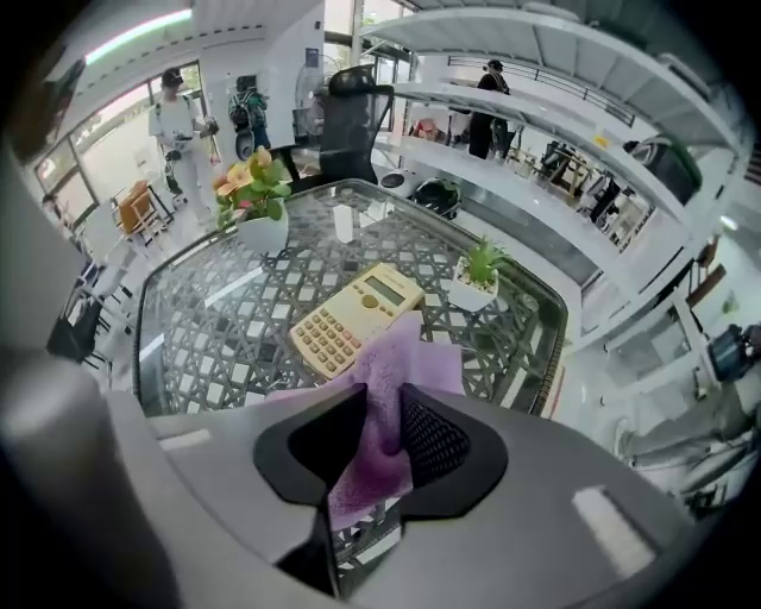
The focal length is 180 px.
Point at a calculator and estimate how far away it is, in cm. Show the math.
Pixel: (354, 314)
Opposite edges: (304, 361), (401, 274)
Span in pixels = √((401 − 304)² + (361 − 274)²) = 130 px
Actual span ≈ 15.0 cm
Depth = focal length × actual span / span in pixels = 180 × 15.0 / 130 = 20.8 cm
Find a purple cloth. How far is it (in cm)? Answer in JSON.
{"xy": [394, 356], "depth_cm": 10.7}
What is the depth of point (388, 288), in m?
0.216
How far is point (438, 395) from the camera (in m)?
0.080
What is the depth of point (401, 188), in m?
1.178
